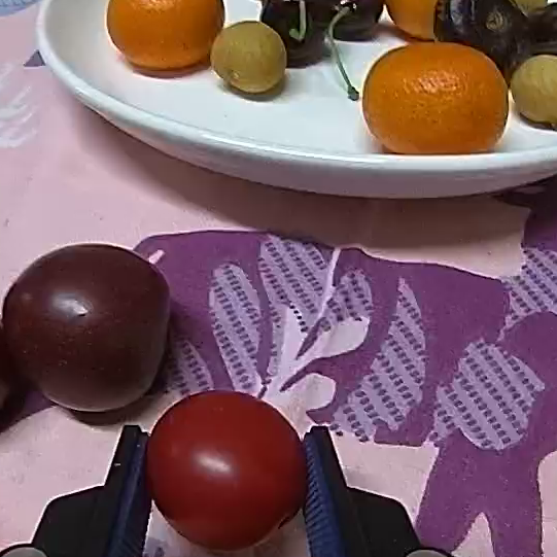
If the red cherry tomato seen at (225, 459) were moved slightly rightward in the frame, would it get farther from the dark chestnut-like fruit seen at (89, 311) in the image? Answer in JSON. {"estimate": "yes"}
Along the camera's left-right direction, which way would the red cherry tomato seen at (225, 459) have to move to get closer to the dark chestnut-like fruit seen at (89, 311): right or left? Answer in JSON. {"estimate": "left"}
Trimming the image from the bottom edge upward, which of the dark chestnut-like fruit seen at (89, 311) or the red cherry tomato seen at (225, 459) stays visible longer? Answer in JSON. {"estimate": "the dark chestnut-like fruit"}
